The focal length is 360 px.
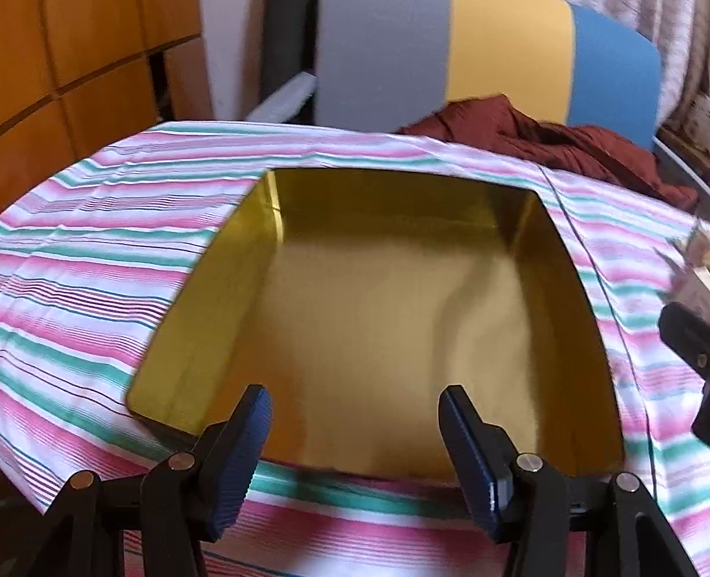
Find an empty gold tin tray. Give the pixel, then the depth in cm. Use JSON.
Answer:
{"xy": [391, 297], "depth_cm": 28.0}

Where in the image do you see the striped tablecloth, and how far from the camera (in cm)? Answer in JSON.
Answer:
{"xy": [71, 268], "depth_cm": 30.9}

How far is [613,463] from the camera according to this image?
0.443ft

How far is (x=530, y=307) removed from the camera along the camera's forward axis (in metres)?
0.270

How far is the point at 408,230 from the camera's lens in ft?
1.109

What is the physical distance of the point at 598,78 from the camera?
739 millimetres

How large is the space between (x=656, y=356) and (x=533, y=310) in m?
0.133

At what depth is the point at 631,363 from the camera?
22.3 cm

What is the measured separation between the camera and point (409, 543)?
15.1cm

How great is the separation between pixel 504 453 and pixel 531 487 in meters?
0.013

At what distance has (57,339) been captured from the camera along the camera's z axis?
0.789 feet

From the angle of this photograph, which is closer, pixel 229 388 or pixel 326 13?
pixel 229 388

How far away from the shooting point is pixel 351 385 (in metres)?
0.227

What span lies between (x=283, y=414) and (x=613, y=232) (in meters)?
0.419

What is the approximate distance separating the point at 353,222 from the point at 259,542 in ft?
0.933

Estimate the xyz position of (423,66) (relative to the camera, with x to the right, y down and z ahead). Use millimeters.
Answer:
(188, -609, 833)

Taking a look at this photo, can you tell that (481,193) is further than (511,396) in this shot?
Yes

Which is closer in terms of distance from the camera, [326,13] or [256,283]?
[256,283]

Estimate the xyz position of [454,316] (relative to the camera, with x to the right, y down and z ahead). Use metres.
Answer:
(0.075, 0.021, 0.265)
